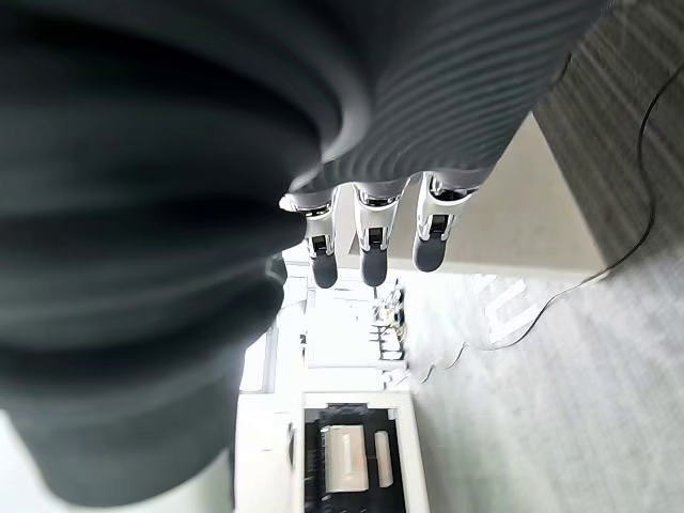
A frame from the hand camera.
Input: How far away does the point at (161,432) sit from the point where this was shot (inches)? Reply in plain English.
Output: From the viewpoint of this photo, the point at (161,432) is 2.8in away.
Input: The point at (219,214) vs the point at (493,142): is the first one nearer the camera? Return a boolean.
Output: True
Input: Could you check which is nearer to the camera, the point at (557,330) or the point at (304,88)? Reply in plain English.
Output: In the depth comparison of the point at (557,330) and the point at (304,88), the closer one is the point at (304,88).
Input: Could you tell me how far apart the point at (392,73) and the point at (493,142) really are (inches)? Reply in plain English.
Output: A string stretched from the point at (392,73) to the point at (493,142) would measure 1.5in.
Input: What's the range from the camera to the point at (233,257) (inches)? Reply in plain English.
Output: The depth of the point at (233,257) is 2.7in.
